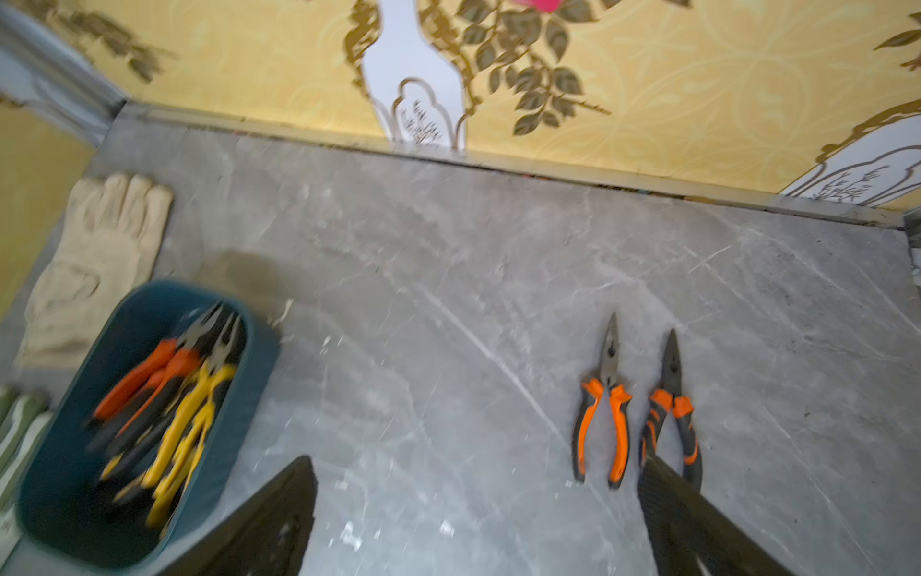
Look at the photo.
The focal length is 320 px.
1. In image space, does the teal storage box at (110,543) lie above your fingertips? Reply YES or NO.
NO
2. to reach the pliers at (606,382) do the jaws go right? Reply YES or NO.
YES
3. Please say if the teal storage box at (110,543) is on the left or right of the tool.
Left
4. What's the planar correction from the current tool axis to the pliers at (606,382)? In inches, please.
Right: 5.8 in; down: 6.2 in
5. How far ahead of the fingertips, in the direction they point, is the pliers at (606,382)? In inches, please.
8.5 in
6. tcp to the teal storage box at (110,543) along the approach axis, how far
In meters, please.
0.109 m
